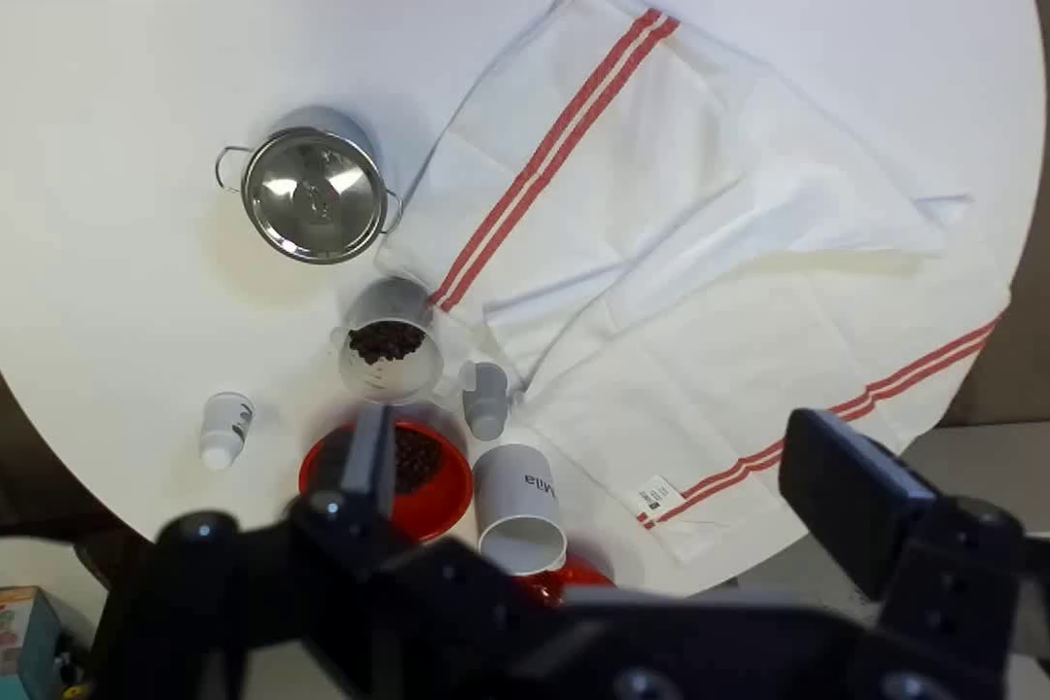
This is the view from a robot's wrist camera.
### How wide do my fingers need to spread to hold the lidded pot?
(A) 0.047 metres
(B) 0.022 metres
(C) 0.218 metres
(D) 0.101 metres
D

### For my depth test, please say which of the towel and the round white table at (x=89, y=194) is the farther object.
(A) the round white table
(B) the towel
B

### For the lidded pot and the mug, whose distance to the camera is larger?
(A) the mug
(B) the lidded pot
A

